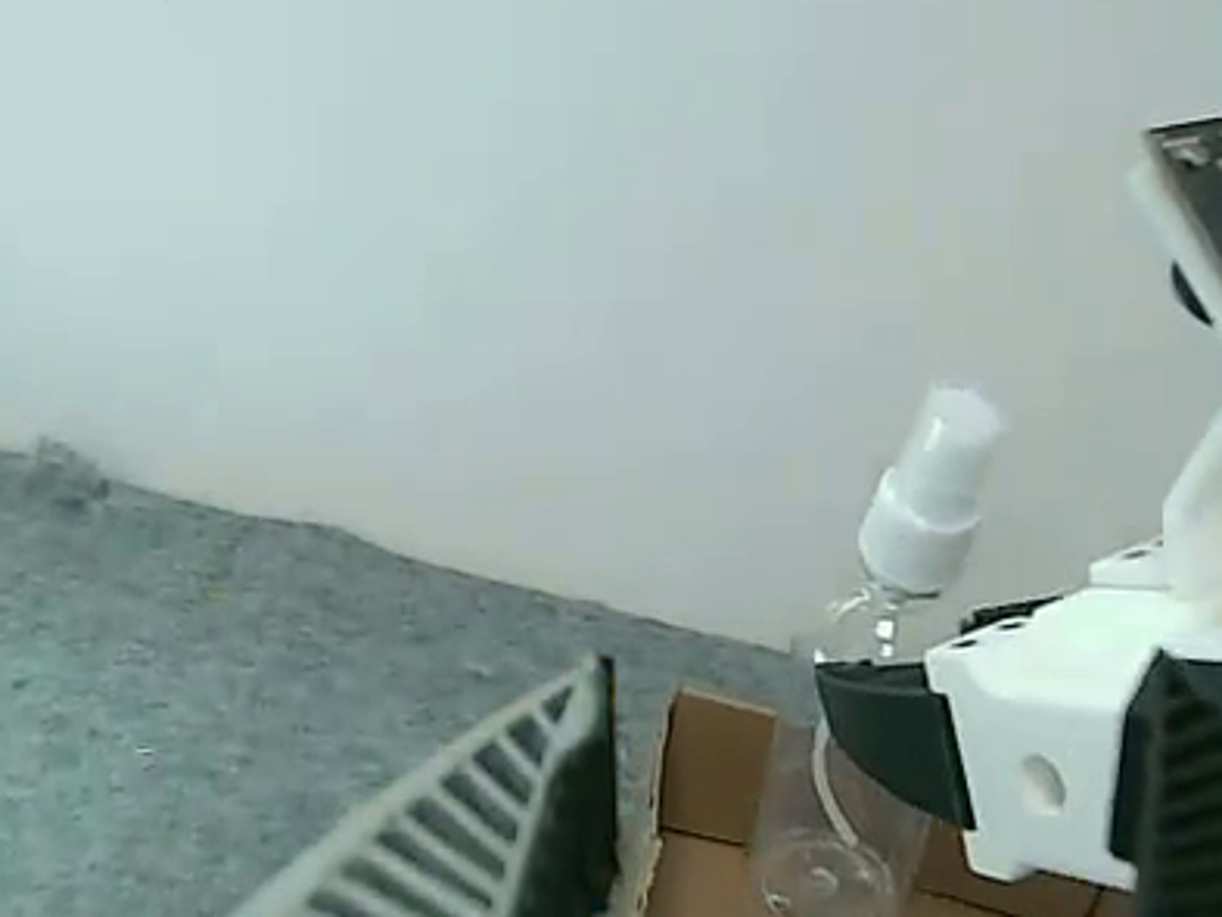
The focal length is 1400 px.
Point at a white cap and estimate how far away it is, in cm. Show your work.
Location: (921, 520)
Endpoints: (898, 589), (965, 388)
Span in pixels = sqrt((965 - 898)^2 + (589 - 388)^2) = 212 px
True span: about 4.6 cm
Depth = focal length * true span / span in pixels = 1400 * 4.6 / 212 = 30.4 cm
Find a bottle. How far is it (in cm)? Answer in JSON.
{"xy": [837, 847], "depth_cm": 33.0}
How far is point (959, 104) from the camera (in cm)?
49.1
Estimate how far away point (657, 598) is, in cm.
58.1
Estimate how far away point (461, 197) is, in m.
0.509
